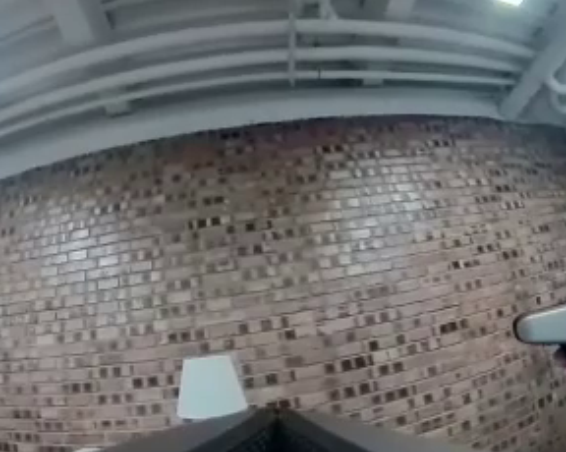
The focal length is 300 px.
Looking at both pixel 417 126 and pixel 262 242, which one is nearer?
pixel 262 242

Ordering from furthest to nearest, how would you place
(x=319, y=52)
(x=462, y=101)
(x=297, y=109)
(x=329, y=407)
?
(x=462, y=101) → (x=297, y=109) → (x=319, y=52) → (x=329, y=407)

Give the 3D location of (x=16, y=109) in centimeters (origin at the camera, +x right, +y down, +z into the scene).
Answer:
(-149.7, -71.6, 130.4)

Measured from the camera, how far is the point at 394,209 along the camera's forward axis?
61.71 inches

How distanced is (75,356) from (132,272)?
19.83 inches

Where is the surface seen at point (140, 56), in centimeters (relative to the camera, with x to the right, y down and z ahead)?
(-88.8, -110.5, 167.3)

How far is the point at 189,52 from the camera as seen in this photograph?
1696 mm

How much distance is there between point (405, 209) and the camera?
1575 millimetres

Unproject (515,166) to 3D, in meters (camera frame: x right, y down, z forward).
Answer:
(1.643, -0.463, 1.809)

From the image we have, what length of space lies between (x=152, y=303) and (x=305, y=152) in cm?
115.2

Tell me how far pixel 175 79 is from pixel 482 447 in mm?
2573

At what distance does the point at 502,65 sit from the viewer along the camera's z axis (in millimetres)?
1718

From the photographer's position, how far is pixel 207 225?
1.462 metres

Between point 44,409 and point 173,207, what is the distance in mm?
1228

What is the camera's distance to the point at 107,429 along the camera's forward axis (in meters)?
1.018

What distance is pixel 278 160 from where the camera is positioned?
1.654 metres

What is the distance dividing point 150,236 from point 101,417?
2.974ft

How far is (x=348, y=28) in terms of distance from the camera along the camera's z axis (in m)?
1.442

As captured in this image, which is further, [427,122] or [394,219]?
[427,122]

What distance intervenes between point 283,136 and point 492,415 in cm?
189.1

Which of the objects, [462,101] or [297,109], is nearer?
[297,109]

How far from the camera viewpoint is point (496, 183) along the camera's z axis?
171.7 cm

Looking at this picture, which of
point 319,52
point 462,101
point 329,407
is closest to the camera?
point 329,407
